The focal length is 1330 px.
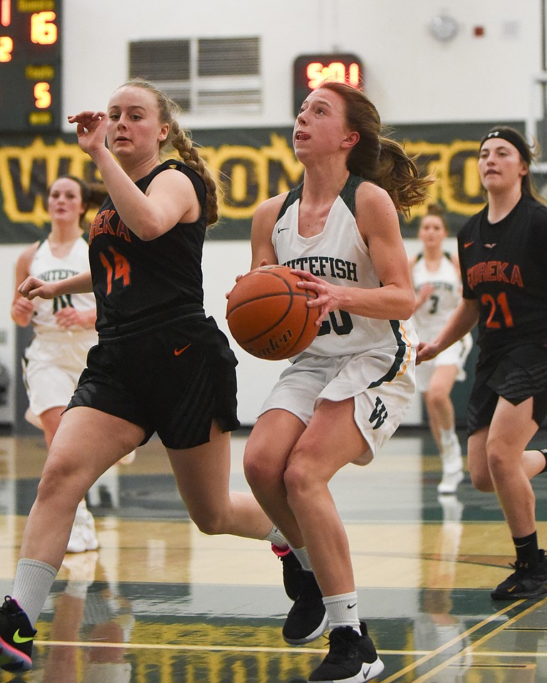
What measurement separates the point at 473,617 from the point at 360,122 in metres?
1.90

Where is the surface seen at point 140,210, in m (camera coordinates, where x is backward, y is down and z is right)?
(-3.87, -0.38, -0.39)

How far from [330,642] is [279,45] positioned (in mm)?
14901

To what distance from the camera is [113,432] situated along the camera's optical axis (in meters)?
4.12

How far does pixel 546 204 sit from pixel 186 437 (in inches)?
103

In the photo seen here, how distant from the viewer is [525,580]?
5392mm

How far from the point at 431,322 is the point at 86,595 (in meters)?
6.01

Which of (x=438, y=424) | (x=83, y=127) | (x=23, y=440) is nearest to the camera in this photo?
(x=83, y=127)

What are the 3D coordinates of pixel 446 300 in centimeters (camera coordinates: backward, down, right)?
(-1096, -34, 143)

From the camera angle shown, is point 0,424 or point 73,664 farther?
point 0,424

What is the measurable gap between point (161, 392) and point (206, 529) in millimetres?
599

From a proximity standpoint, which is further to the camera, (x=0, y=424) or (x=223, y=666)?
(x=0, y=424)

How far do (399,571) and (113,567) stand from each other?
1352 millimetres

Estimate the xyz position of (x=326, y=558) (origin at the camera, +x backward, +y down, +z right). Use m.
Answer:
(-3.94, 0.64, 0.16)

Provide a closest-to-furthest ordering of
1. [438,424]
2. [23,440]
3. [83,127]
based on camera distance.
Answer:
[83,127]
[438,424]
[23,440]

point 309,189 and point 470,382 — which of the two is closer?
point 309,189

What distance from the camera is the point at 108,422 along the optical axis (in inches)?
162

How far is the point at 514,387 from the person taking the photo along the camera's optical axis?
5.37 m

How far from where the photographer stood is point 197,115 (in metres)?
18.2

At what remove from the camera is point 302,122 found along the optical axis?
4.30 meters

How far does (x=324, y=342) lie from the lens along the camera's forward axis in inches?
169

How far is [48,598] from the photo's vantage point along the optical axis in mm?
5461

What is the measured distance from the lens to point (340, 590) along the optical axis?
156 inches
